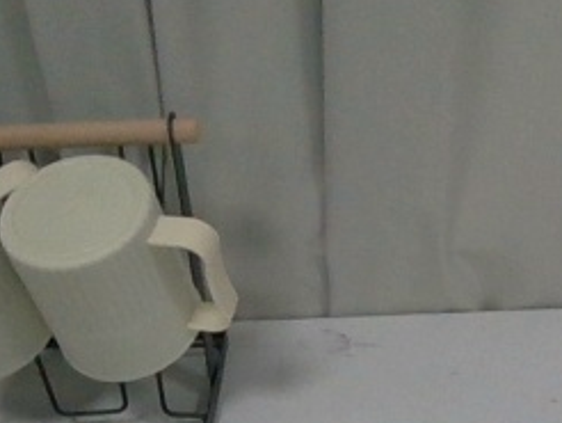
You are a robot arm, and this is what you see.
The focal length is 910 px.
<question>Hey, quick question: would the cup be narrow enough for the gripper if the fingers open to 5 cm? Format: JSON</question>
<answer>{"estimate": false}</answer>
<question>Assuming the camera doesn't move, which way should the cup be pushed sideways so it sits in the horizontal centre of the image? Format: JSON</question>
<answer>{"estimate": "right"}</answer>
